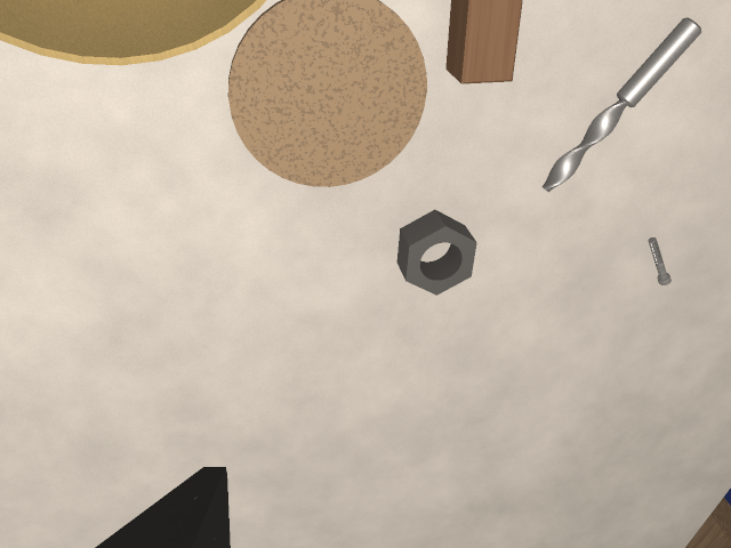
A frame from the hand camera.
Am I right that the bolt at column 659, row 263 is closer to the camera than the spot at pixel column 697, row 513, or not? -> yes
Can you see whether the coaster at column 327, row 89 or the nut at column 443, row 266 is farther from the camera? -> the nut
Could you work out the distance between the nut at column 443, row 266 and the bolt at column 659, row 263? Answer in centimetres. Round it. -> 14cm
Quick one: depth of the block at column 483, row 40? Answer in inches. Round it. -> 13in
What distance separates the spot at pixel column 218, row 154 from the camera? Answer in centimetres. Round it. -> 35cm
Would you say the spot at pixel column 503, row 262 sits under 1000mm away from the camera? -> yes
